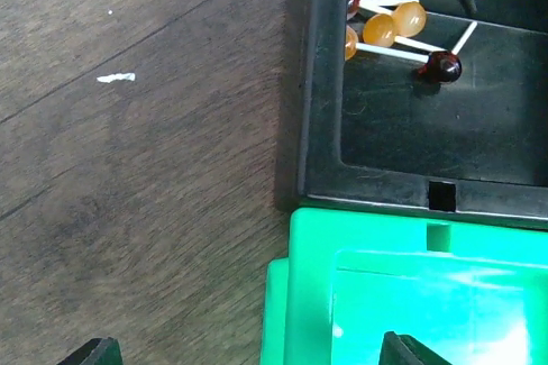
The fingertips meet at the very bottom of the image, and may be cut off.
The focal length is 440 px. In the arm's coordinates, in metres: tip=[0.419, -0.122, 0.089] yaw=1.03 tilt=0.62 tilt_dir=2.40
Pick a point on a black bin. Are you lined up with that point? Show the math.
Black bin: pixel (500, 145)
Going straight down, the gripper lands at: (224, 327)
Error right in the image ≈ 0.126 m
Error up in the image ≈ 0.078 m
Image right, in the arm's axes = (cos(yaw), sin(yaw)) = (cos(1.03), sin(1.03)) = (0.515, 0.857)
Image up, in the arm's axes = (-sin(yaw), cos(yaw)) = (-0.857, 0.515)
Move = error right * image right + error up * image up = 0.126 * (0.515, 0.857) + 0.078 * (-0.857, 0.515) = (-0.002, 0.148) m
Goal = tip + move = (0.419, -0.122) + (-0.002, 0.148) = (0.417, 0.026) m
Length of the move = sqrt((-0.002)^2 + 0.148^2) = 0.148 m
Lined up (within 0.02 m)? 0.148 >= 0.02, so no
